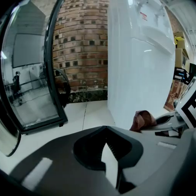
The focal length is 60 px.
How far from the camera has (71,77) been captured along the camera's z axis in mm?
511

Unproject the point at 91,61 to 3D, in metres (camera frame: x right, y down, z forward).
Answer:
(-0.065, -0.319, 0.465)

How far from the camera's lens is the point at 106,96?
60.3 centimetres

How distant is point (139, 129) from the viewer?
124mm

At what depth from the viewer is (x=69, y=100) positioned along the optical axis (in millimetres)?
588

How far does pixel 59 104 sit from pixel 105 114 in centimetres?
30.4

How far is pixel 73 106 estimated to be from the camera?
0.534 meters

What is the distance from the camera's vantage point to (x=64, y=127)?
323mm

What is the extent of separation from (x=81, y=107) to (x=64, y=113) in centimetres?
20.9

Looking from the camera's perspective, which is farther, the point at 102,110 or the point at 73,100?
the point at 73,100

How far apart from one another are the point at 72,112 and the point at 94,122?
0.720 ft

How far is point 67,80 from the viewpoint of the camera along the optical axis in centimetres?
45.3

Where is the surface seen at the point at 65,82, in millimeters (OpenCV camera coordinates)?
(-318, -152, 521)

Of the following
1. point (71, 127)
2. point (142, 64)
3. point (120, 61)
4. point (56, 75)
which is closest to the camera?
point (142, 64)

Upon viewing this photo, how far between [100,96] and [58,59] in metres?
0.540

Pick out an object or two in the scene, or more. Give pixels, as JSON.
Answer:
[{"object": "dispenser", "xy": [139, 68]}, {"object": "cloth", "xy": [143, 119]}]

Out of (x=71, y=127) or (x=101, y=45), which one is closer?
(x=71, y=127)

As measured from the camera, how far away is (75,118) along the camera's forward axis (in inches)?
15.49
